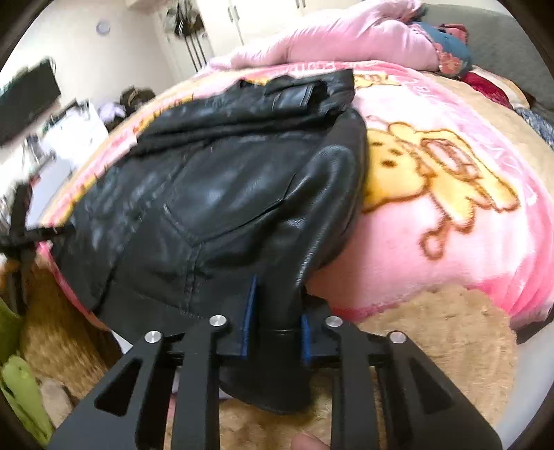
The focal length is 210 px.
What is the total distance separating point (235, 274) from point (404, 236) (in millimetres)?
114

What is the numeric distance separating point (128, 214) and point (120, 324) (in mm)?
134

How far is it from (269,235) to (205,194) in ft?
0.29

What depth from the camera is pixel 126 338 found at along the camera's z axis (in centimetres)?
11.5

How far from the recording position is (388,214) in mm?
135

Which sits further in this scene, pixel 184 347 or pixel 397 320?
pixel 397 320

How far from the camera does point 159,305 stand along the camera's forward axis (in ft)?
0.43

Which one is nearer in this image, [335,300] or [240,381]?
[240,381]

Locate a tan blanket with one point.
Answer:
[432,332]

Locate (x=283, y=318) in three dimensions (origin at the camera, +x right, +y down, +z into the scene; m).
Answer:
(0.004, 0.044, 0.098)

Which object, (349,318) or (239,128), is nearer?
(349,318)

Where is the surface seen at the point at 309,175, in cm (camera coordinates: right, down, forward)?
(2.1, -3.3, 13.0)

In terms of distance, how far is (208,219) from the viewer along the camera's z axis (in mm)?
163

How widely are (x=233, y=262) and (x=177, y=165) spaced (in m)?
0.18

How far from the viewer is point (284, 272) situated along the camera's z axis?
4.38 inches

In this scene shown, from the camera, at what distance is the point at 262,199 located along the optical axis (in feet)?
0.51

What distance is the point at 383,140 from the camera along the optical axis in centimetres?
20.4

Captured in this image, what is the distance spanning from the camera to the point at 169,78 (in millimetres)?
2513
